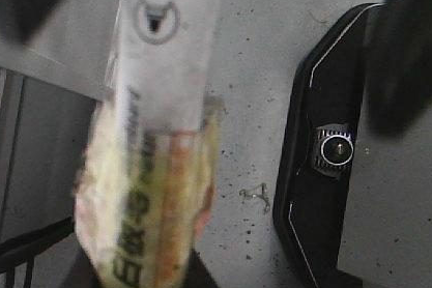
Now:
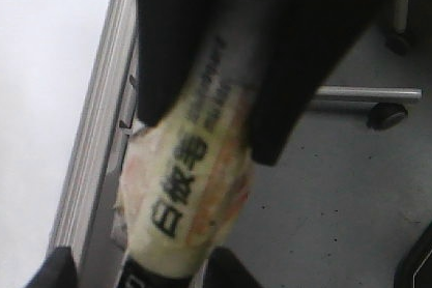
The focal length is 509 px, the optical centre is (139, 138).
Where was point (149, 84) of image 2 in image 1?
moved
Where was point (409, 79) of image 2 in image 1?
out of view
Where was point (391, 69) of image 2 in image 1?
out of view
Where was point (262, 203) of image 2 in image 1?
hidden
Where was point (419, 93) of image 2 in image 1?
out of view
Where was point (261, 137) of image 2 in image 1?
moved
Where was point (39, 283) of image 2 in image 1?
on the gripper
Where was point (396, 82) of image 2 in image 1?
out of view
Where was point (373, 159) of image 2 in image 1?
out of view
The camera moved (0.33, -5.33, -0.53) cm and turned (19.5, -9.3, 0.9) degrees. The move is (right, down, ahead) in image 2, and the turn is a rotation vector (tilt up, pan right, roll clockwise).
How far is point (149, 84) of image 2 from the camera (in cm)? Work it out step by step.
Match in image 1: it moved, so can't triangulate
Estimated depth: about 8.9 cm
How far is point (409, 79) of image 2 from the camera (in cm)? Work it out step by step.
Match in image 1: out of view, so can't triangulate
Estimated depth: about 107.4 cm
